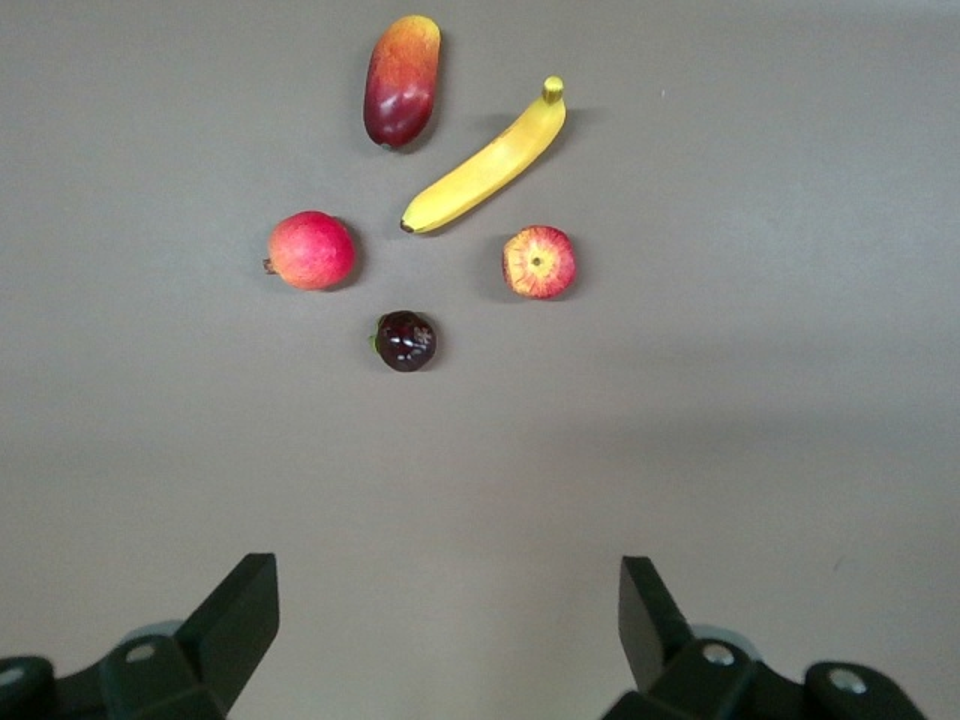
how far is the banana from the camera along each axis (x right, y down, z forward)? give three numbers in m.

(0.031, -0.207, 0.544)

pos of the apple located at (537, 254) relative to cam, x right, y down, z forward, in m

(0.049, -0.103, 0.535)

